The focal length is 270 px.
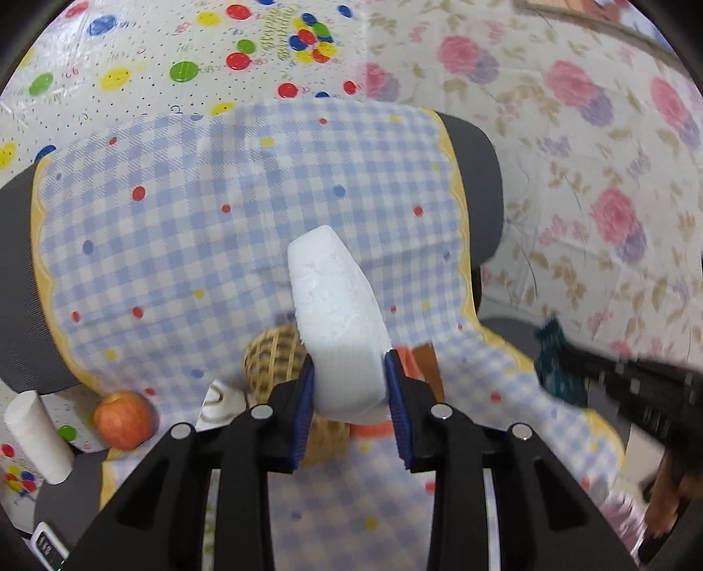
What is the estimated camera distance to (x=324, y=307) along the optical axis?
4.85 inches

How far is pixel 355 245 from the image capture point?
0.320m

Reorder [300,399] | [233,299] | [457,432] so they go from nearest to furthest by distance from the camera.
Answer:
[457,432] → [300,399] → [233,299]

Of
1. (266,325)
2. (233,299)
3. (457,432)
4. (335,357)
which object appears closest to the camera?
(457,432)

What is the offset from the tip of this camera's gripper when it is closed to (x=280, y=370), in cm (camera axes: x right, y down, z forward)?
(-6.6, 3.5, 11.4)

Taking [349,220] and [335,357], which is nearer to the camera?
[335,357]

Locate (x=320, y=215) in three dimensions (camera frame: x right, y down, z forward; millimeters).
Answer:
(-34, -91, 293)

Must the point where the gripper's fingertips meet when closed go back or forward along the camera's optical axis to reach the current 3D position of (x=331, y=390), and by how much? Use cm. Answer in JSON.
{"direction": "back", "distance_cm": 2.8}

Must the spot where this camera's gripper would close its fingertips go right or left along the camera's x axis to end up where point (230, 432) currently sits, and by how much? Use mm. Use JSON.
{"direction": "left", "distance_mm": 33}

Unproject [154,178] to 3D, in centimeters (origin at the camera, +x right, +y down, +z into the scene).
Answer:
(-18.9, -11.4, 19.1)

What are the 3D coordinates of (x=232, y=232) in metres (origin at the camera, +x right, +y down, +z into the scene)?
(-0.119, -0.065, 0.250)

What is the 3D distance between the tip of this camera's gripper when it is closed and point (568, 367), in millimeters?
150

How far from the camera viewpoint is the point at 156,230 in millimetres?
202

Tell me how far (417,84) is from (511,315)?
23.48 inches

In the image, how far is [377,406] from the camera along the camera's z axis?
10.2 cm

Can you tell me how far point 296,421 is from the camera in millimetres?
75

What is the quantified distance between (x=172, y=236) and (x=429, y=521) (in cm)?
33.7

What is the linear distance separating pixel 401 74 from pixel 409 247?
498 millimetres

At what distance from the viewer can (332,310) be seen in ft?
0.401

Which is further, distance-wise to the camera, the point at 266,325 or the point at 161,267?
the point at 266,325

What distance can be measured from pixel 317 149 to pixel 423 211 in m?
0.166

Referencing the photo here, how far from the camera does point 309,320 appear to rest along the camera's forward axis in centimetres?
12.1

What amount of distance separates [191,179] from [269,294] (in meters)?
0.150

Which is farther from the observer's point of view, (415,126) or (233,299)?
(415,126)

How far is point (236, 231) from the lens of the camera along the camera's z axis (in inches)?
9.95

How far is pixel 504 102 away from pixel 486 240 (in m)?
0.317

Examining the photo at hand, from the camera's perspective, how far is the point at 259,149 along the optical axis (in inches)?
9.84
